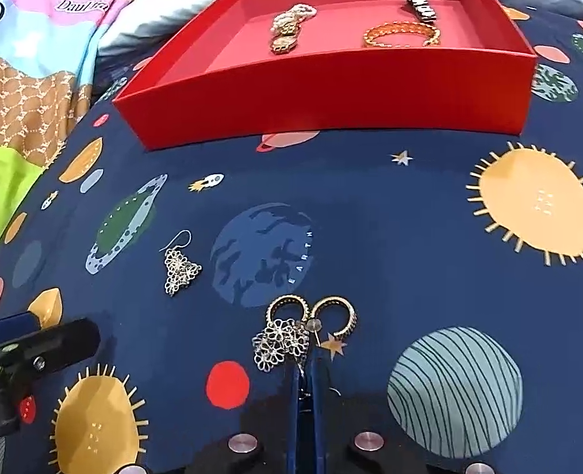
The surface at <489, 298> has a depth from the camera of 11.8 cm.
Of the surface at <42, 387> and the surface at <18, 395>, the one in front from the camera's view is the surface at <18, 395>.
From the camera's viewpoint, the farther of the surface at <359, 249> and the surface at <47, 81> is the surface at <47, 81>.
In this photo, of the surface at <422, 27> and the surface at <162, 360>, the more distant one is the surface at <422, 27>.
